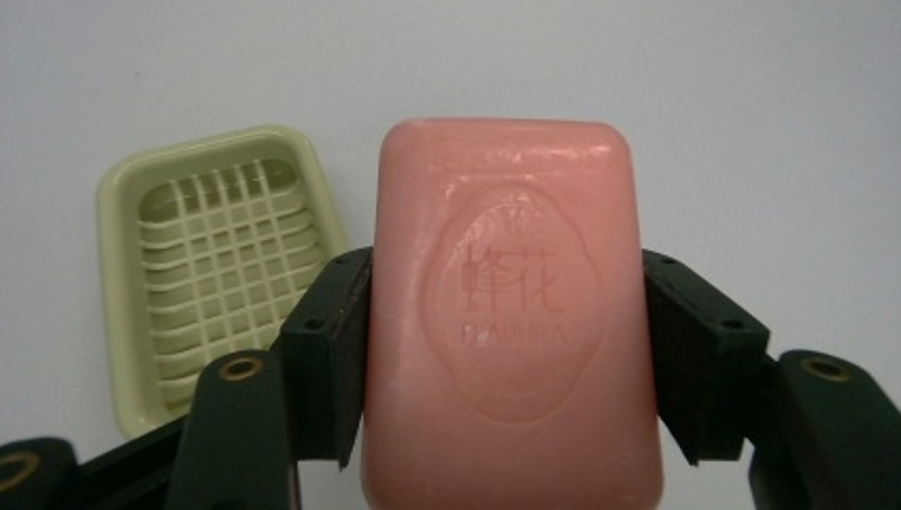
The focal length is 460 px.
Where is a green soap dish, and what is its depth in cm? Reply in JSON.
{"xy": [224, 232], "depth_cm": 19.1}
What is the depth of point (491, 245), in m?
0.081
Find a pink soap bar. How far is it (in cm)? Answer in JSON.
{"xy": [511, 415], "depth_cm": 7.6}
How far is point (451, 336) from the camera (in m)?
0.078
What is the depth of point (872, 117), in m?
0.284
